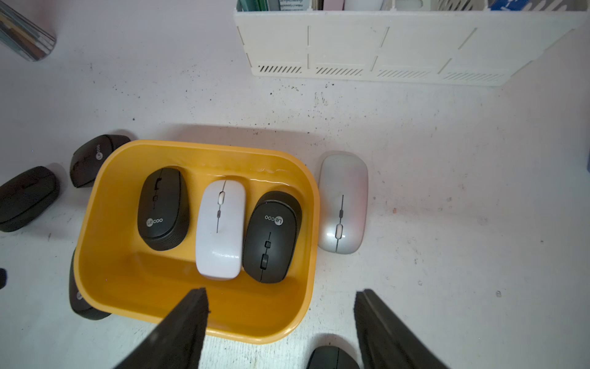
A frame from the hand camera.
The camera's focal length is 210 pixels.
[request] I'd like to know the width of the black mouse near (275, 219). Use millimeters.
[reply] 57 mm
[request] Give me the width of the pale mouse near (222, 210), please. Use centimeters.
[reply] 5.6 cm
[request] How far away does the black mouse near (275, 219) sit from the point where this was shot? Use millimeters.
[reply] 232 mm
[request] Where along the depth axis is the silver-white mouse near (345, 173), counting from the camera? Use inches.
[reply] 9.8 in
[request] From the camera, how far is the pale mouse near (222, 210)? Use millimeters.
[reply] 243 mm
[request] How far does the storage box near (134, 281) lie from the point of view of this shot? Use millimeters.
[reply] 245 mm
